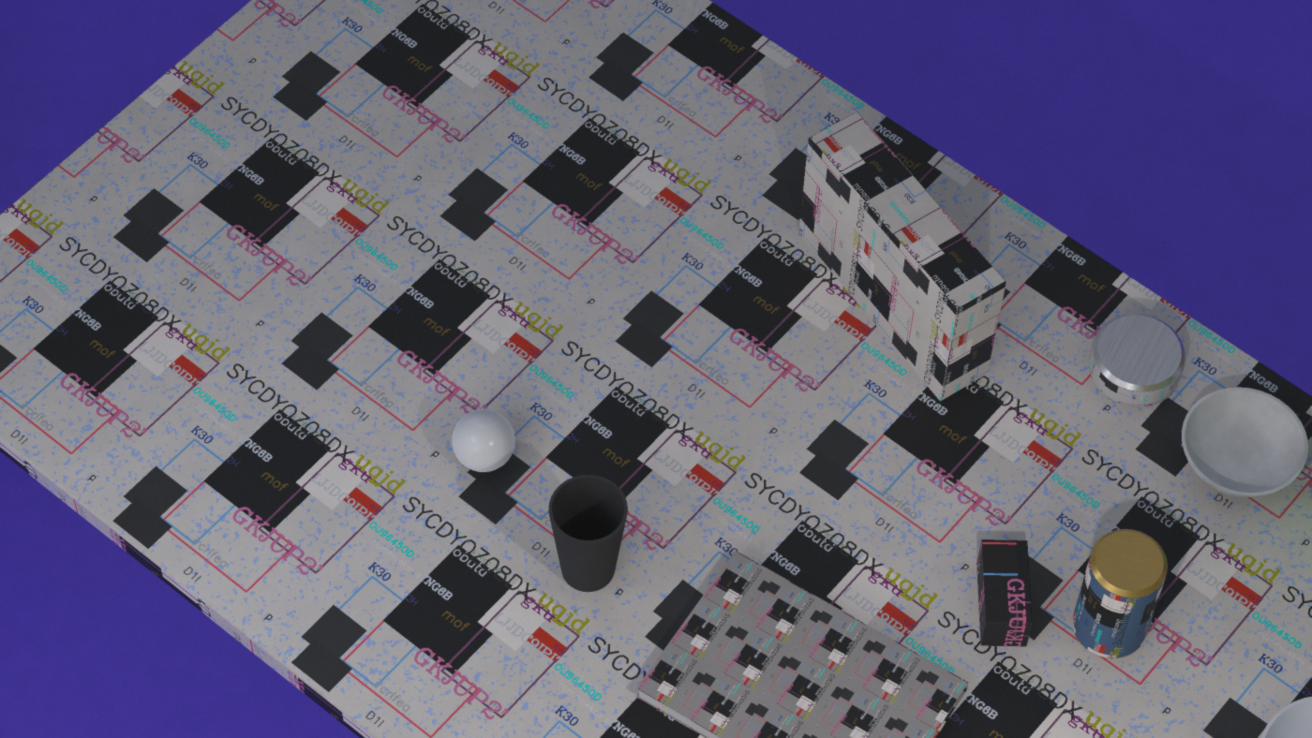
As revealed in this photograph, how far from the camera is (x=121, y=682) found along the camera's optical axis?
11.053 ft

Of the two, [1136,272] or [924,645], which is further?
[1136,272]

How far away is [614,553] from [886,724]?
0.28 meters

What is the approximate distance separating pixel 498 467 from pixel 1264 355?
119.5 centimetres

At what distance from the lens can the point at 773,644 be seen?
2.70 metres

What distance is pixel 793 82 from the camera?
3.06m

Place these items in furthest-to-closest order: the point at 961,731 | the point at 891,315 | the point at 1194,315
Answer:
1. the point at 1194,315
2. the point at 891,315
3. the point at 961,731

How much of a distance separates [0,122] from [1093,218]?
1326 millimetres

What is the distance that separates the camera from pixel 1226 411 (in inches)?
112.00

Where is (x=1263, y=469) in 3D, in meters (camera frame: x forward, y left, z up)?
(2.824, -0.553, -0.092)

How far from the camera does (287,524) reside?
277.9 centimetres

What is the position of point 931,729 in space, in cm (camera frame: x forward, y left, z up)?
(266.4, -23.6, -30.9)

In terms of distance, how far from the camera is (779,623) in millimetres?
2716

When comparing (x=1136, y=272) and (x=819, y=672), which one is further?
(x=1136, y=272)

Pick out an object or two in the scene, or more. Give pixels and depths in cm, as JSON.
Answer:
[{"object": "can", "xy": [1119, 593], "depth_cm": 262.3}, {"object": "bowl", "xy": [1244, 442], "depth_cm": 283.9}]

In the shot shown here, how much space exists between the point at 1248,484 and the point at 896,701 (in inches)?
15.83

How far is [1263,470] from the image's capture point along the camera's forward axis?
111.17 inches

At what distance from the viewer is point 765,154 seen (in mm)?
3008
